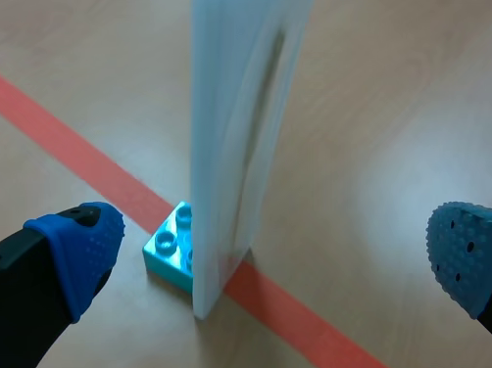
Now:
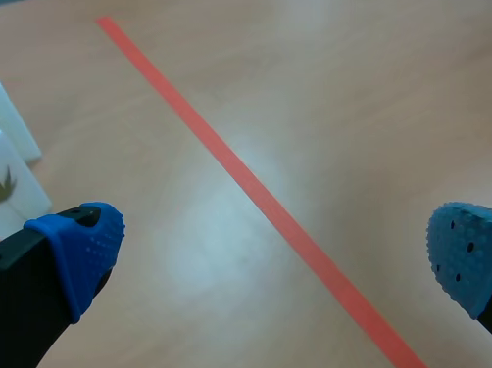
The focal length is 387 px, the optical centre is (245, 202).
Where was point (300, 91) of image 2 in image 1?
[175, 27]
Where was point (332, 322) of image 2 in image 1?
out of view
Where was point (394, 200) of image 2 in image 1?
[354, 165]
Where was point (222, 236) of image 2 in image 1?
hidden
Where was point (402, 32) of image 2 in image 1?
out of view
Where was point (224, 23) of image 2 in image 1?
out of view
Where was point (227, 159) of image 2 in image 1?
[68, 149]
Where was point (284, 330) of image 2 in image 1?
out of view
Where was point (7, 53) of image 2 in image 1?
out of view
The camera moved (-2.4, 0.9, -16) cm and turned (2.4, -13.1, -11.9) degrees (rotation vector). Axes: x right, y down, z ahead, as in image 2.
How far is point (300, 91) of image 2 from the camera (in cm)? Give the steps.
In image 1: (175, 27)
Lens distortion: small
With the camera's turn undone = (175, 27) rotated by (-2.4, 13.1, 11.9) degrees = (299, 46)
Disparity in y = 46 - 91 = -45 px
Pixels from centre = 46 - 202 = -156 px
Depth = (focal length × move down - pixels from centre × move ahead) / disparity = (387 × 0.9 - (-156) × (-16)) / (-45) = (348.3 - 2496) / (-45) = -2147.7 / (-45) = 47.7 cm
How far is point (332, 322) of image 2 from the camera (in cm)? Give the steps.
In image 1: out of view, so can't triangulate
Depth by eye ≈ 30.8 cm
